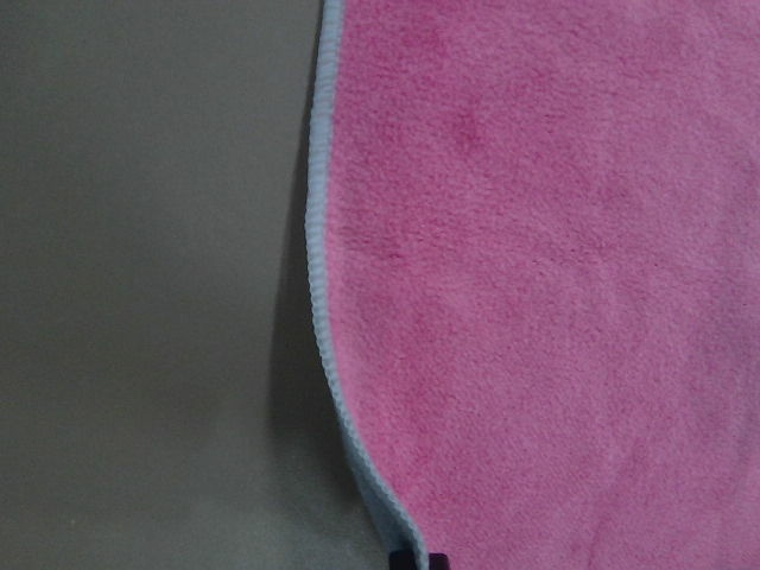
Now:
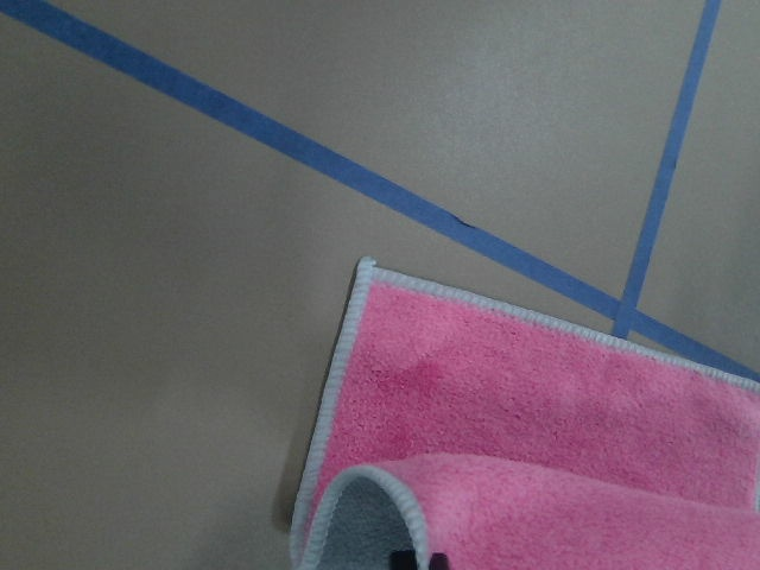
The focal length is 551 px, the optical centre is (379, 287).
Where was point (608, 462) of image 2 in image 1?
[686, 101]
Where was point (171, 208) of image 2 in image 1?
out of view
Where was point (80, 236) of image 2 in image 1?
out of view
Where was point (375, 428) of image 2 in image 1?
[398, 24]
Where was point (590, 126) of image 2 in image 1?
out of view
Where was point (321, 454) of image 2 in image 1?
[331, 51]
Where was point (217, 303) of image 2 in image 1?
out of view
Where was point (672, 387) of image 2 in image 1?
[757, 16]
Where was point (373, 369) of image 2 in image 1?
out of view
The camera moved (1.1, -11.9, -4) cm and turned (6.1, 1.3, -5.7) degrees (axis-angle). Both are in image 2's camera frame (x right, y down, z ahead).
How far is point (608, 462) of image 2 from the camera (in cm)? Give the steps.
Same point in image 1: (686, 101)
Lens distortion: small
Corrected for the turn = (686, 101) rotated by (-6.1, -1.3, 5.7) degrees = (675, 195)
Shift in y = 195 − 462 = -267 px
Pixels from centre = 195 − 287 = -92 px
Depth = (focal length × move down − pixels from centre × move ahead) / shift = (551 × (-11.9) − (-92) × (-4)) / (-267) = (-6556.9 − 368) / (-267) = -6924.9 / (-267) = 25.9 cm
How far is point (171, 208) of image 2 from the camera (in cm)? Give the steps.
Same point in image 1: out of view, so can't triangulate
Estimated depth ≈ 19.8 cm
